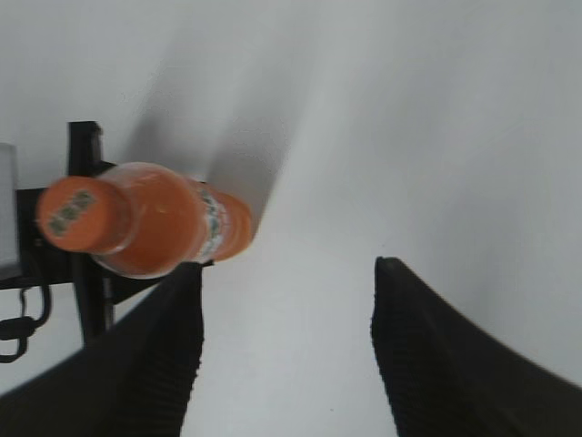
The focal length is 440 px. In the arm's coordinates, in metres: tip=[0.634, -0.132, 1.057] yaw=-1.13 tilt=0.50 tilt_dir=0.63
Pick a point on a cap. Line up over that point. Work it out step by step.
Cap: pixel (72, 212)
Going straight down, the gripper lands at: (314, 249)
Error right in the image ≈ -0.091 m
Error up in the image ≈ 0.026 m
Image right, in the arm's axes = (cos(yaw), sin(yaw)) = (cos(-1.13), sin(-1.13)) = (0.427, -0.904)
Image up, in the arm's axes = (-sin(yaw), cos(yaw)) = (0.904, 0.427)
Move = error right * image right + error up * image up = -0.091 * (0.427, -0.904) + 0.026 * (0.904, 0.427) = (-0.015, 0.093) m
New position = tip + move = (0.634, -0.132) + (-0.015, 0.093) = (0.619, -0.039) m
Length of the move = sqrt((-0.015)^2 + 0.093^2) = 0.094 m
Lined up before moving (within 0.02 m)? 0.094 >= 0.02, so no
